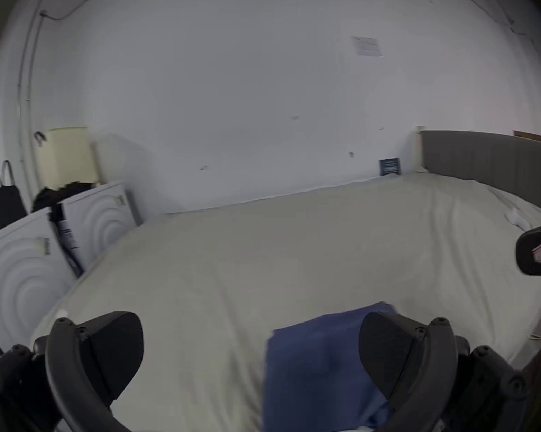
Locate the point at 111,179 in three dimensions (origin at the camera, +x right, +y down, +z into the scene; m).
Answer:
(-1.275, -0.309, 1.219)

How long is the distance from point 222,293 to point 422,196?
2.991 feet

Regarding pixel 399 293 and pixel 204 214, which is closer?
pixel 399 293

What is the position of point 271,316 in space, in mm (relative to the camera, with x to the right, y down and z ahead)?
(4, 193, 345)

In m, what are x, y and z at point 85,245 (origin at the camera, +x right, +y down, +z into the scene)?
(-0.953, 0.151, 0.704)

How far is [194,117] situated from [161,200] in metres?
0.651

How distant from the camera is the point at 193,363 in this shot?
10.00 inches

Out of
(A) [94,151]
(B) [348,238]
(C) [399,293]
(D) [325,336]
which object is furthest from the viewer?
(A) [94,151]

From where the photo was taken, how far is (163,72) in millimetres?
984

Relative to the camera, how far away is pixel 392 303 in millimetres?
311

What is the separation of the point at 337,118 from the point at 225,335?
1313 millimetres

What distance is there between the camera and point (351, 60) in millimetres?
1011

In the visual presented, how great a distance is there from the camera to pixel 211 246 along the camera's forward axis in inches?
25.79

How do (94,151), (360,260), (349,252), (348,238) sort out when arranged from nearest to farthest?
(360,260)
(349,252)
(348,238)
(94,151)

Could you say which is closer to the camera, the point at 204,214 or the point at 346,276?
the point at 346,276

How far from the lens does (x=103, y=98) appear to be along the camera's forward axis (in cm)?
98.7

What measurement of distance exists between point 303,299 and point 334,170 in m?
1.069

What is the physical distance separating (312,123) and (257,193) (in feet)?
1.938

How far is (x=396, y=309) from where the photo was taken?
0.970 feet

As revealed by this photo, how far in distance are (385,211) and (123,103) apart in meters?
1.772

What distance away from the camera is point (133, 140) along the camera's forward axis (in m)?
1.133

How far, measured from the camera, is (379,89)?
1.078 metres

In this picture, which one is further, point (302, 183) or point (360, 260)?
point (302, 183)
